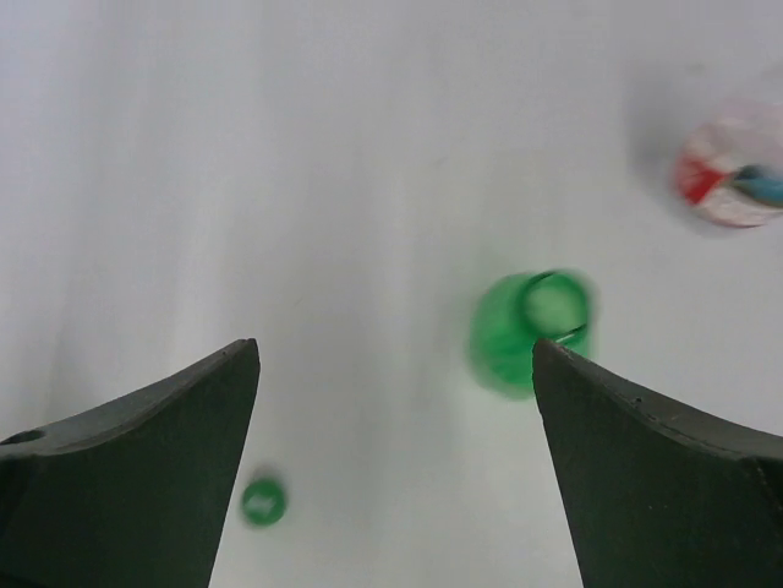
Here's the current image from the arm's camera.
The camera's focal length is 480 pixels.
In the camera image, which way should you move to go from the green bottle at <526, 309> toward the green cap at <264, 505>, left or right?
Left
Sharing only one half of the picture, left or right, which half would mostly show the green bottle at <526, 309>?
Right
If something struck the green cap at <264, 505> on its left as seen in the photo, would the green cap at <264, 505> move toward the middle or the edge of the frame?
The middle
